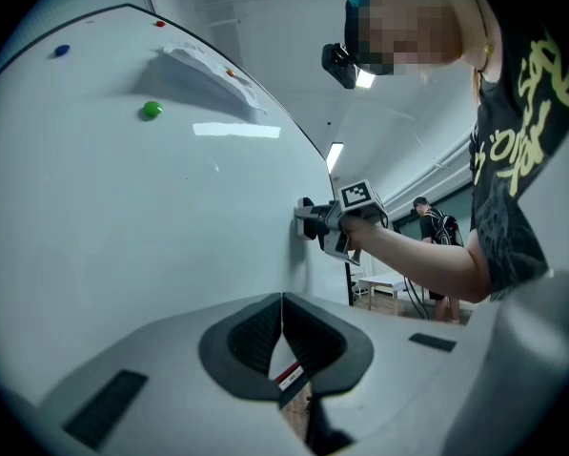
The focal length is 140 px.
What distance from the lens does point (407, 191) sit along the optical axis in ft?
7.30

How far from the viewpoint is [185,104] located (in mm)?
183

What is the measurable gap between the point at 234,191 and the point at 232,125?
17.1 cm

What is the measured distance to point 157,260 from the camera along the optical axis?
0.13 metres

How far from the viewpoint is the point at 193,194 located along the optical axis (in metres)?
0.18

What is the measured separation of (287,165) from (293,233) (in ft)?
0.74

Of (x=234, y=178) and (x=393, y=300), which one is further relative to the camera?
(x=393, y=300)

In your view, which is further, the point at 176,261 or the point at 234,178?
the point at 234,178

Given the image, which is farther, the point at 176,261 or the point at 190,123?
the point at 190,123

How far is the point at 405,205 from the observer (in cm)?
261.7

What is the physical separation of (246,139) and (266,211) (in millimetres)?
182

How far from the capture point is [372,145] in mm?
2759

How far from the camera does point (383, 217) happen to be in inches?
10.52

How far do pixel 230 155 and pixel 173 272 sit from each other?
22.8 cm

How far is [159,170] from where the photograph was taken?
0.15 meters

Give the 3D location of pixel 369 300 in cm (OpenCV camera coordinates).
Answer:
(127.2, 109.4, 186.3)

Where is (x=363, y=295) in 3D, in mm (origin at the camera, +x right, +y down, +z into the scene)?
(2052, 1744, 3299)
